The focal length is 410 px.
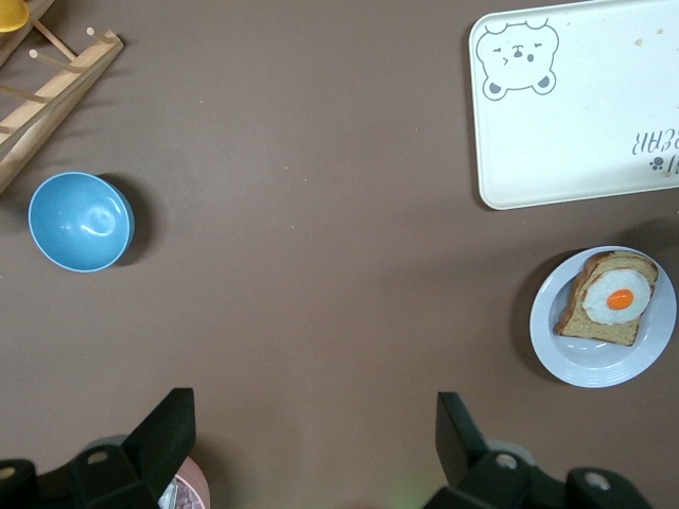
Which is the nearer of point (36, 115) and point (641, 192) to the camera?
point (36, 115)

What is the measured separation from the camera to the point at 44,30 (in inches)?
21.54

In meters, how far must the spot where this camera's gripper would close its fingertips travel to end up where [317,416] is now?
0.53

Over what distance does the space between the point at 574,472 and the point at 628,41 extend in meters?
0.68

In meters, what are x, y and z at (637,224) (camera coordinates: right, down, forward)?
(0.446, -0.053, 0.619)

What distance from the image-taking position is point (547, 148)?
0.59m

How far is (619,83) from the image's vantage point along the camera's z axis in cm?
58.0

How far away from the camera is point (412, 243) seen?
615 millimetres

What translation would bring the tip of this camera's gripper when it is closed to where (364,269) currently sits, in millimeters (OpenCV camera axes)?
(43, -46, 456)

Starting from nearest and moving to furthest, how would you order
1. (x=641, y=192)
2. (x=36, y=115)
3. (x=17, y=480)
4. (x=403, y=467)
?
(x=17, y=480) < (x=36, y=115) < (x=641, y=192) < (x=403, y=467)

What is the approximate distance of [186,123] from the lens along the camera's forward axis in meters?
0.58

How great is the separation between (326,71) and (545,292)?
447 millimetres

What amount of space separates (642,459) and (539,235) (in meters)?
0.43

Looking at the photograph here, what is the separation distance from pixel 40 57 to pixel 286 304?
0.43m

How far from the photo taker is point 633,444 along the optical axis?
0.68 metres

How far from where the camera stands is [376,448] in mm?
671

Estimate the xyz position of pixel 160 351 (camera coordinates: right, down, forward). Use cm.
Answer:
(-28.3, 14.3, 63.5)

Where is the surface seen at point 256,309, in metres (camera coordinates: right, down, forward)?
(-0.132, 0.076, 0.627)

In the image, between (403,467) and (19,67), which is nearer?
(19,67)

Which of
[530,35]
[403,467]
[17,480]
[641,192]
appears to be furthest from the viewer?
[403,467]

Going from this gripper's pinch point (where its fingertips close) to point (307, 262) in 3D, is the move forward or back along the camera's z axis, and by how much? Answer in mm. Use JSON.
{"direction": "forward", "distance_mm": 452}

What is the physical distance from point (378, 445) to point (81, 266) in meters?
0.53

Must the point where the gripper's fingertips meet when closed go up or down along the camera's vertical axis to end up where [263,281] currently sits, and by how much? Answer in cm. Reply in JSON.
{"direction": "up", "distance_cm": 2.8}

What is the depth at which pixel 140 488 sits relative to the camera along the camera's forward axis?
0.09 meters

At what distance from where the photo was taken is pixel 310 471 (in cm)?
67.6

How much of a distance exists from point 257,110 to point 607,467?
803 millimetres

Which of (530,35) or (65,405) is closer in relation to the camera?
(530,35)
